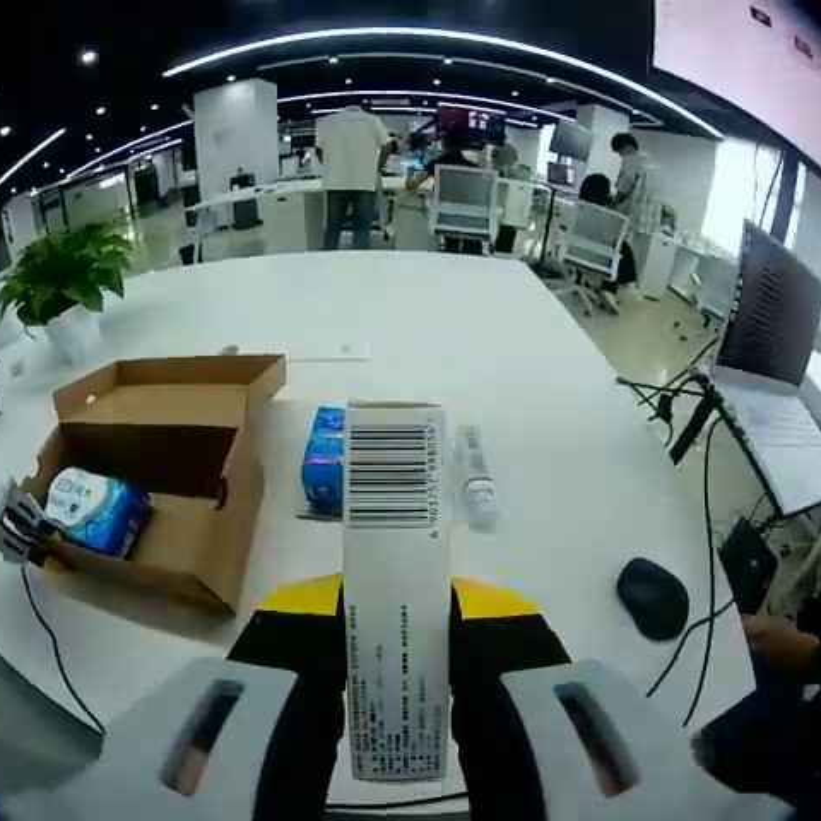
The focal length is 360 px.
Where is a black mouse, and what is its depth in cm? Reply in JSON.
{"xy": [654, 597], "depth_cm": 24.8}
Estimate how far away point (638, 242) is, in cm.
247.9
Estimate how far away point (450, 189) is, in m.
2.144
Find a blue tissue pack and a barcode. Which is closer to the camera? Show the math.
Blue tissue pack: at (322, 462), depth ≈ 33.1 cm
Barcode: at (390, 491), depth ≈ 9.5 cm
Compare the depths: 9.5 < 33.1
Closer: barcode
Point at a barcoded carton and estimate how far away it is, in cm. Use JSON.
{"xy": [395, 440], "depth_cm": 9.9}
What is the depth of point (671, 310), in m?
2.932
